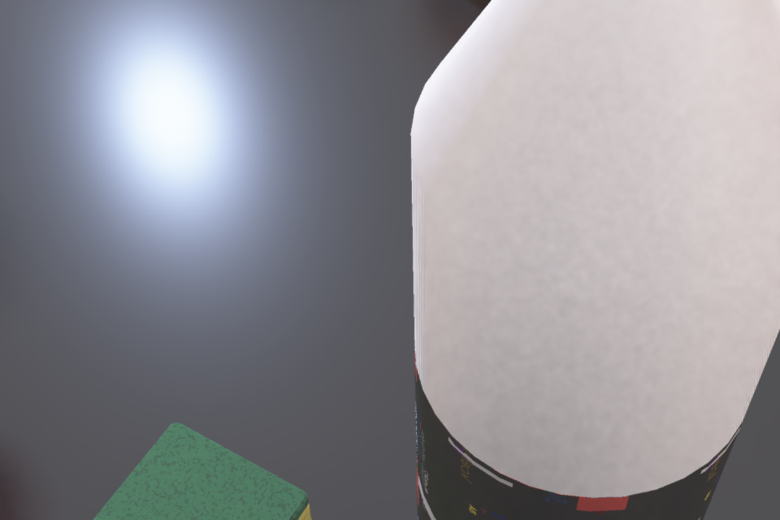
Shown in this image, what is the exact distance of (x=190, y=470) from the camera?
42.9 centimetres

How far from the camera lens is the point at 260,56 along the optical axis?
24.06 inches

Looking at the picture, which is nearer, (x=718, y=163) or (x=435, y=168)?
(x=718, y=163)

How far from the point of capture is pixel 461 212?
0.229 m

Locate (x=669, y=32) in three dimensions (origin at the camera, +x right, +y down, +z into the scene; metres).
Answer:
(0.047, -0.038, 0.199)

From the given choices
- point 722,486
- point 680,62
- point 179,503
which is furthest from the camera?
point 722,486

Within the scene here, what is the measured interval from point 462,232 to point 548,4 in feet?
0.156

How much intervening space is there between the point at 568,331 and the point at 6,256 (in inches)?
14.45

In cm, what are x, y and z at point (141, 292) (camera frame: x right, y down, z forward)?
(-10.9, 1.4, 51.7)

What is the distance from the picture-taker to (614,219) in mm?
213

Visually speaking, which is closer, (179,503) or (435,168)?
(435,168)

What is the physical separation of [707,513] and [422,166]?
0.261m

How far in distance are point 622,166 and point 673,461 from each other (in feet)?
0.305

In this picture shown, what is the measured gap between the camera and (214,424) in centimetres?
47.4

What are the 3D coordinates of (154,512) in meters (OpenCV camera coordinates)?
(-0.084, 0.090, 0.419)

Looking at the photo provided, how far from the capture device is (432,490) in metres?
0.330

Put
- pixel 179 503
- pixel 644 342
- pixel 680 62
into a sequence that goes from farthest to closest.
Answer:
pixel 179 503 > pixel 644 342 > pixel 680 62

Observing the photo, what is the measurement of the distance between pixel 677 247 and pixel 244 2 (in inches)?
18.31

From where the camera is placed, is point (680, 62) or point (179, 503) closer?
point (680, 62)

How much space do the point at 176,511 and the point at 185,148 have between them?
211 mm

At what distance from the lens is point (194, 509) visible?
419 mm

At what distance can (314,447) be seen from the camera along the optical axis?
467 mm

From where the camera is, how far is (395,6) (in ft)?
2.077
